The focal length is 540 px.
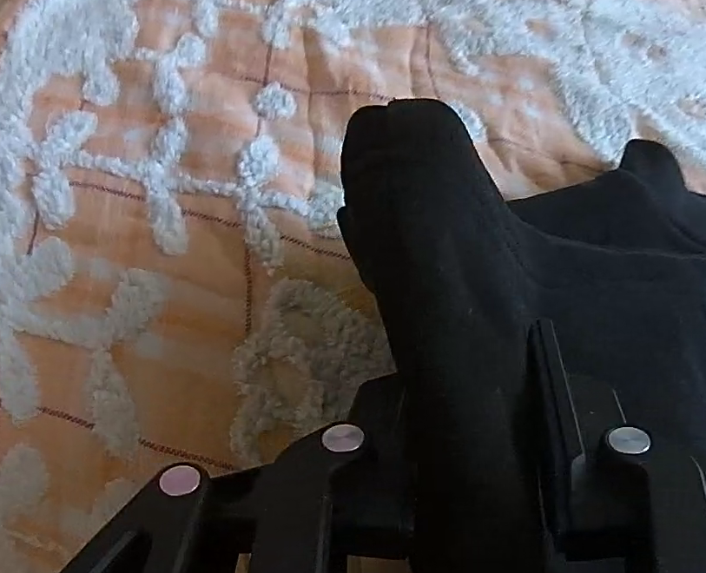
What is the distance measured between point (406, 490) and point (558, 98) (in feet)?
0.737

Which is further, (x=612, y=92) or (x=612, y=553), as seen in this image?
(x=612, y=92)

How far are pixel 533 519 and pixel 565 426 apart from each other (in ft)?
0.057

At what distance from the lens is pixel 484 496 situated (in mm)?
84

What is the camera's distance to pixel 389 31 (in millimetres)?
240

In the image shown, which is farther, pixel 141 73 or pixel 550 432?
pixel 141 73

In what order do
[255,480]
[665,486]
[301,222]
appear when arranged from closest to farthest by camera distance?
1. [665,486]
2. [255,480]
3. [301,222]

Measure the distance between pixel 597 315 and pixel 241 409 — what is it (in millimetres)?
111

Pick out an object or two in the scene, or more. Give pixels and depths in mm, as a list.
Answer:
- orange tufted bedspread [135,177]: 174 mm

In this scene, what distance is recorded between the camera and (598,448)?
0.072 metres

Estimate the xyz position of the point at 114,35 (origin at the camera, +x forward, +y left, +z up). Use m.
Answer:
(0.207, 0.115, 0.105)

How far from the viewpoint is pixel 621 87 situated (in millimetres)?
256

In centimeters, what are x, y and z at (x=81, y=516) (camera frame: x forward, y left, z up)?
(12.6, 7.9, -6.5)

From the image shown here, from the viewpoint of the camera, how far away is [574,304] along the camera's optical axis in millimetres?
155

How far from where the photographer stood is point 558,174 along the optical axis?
21.3cm

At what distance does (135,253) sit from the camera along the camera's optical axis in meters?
0.162

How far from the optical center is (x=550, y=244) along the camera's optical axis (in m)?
0.168

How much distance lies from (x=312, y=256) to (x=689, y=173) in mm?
201
